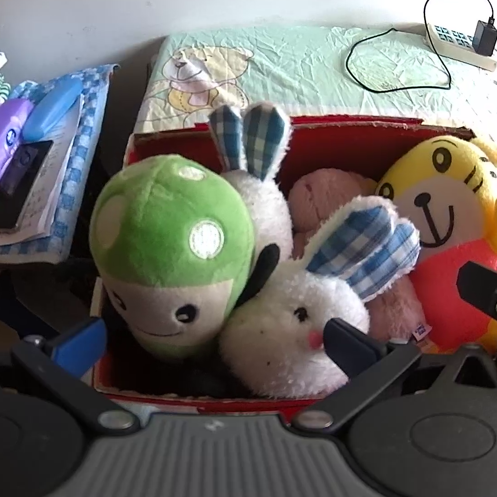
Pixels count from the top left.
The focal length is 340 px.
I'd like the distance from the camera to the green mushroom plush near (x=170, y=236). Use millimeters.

~129 millimeters

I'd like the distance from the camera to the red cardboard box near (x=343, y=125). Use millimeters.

~236 millimeters

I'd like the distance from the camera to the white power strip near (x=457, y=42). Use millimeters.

~468 millimeters

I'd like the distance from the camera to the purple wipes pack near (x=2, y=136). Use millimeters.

~433 millimeters

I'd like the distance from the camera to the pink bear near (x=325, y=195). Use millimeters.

~238 millimeters

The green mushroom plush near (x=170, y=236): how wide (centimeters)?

~7.3 centimeters

